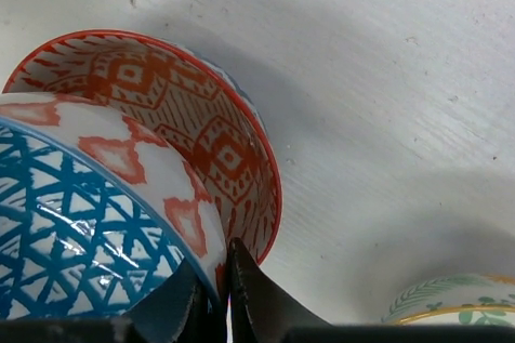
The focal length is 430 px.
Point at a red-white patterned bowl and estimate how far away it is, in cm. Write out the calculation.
Pixel: (183, 113)
Opposite edges: (50, 40), (282, 194)
Span in the image = √((282 - 50)² + (194 - 40)²) = 278 px
Real span ≈ 10.7 cm
Distance = focal length · real span / span in the image = 430 · 10.7 / 278 = 16.6 cm
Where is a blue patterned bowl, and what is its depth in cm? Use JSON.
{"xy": [32, 210], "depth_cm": 17.2}
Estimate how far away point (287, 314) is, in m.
0.081
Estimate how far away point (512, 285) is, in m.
0.169
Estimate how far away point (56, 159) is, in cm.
16.6
